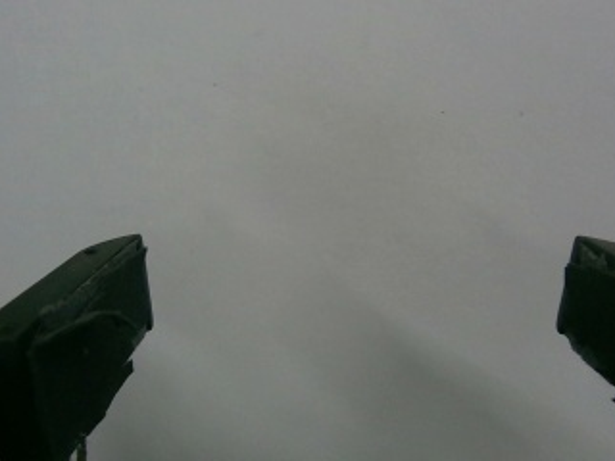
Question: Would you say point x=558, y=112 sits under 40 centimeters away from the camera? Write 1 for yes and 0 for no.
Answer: 1

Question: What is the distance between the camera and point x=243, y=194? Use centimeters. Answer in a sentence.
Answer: In this image, the depth of point x=243, y=194 is roughly 17.4 centimeters.

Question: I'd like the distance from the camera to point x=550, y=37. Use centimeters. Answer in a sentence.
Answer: From where the picture was taken, point x=550, y=37 is about 20.1 centimeters away.

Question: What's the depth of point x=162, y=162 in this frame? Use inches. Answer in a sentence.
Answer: Point x=162, y=162 sits 7.1 inches from the camera.

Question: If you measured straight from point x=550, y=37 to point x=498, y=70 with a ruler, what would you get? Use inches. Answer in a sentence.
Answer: The straight-line distance between point x=550, y=37 and point x=498, y=70 is 1.4 inches.

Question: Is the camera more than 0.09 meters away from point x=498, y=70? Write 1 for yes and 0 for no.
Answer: 1

